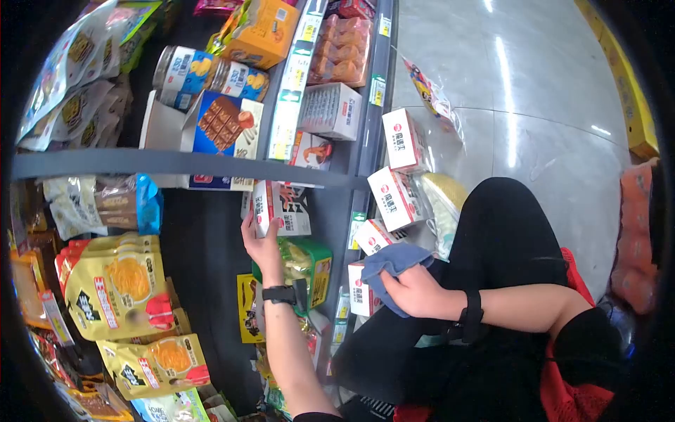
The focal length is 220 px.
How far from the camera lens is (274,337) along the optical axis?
14.11 inches

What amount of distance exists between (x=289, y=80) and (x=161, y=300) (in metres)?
0.46

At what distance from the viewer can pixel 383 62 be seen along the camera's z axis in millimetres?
504

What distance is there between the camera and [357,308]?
1.720 feet

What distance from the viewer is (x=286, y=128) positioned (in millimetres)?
334

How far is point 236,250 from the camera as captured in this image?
28.12 inches

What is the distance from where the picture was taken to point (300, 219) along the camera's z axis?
55.9cm

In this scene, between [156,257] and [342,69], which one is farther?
[342,69]

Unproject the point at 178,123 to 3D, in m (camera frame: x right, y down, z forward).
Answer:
(-0.341, -0.196, 0.338)

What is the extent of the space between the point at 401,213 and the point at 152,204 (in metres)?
0.46

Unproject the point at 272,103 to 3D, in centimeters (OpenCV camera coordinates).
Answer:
(-11.5, -19.6, 32.9)

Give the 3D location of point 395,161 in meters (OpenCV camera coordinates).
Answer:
(0.126, -0.118, 0.456)

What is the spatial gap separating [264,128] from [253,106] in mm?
53

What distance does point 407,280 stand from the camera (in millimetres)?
299

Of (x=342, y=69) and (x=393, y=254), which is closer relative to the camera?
(x=393, y=254)

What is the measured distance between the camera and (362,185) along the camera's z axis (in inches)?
21.80

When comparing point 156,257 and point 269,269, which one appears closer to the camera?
point 156,257

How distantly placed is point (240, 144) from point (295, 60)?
0.18 meters

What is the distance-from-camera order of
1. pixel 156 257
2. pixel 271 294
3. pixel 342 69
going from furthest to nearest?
1. pixel 342 69
2. pixel 271 294
3. pixel 156 257

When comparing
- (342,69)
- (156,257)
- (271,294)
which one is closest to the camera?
(156,257)

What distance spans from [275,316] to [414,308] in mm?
258

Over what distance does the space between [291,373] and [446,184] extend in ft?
1.66

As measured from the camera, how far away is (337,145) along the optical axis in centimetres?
58.4
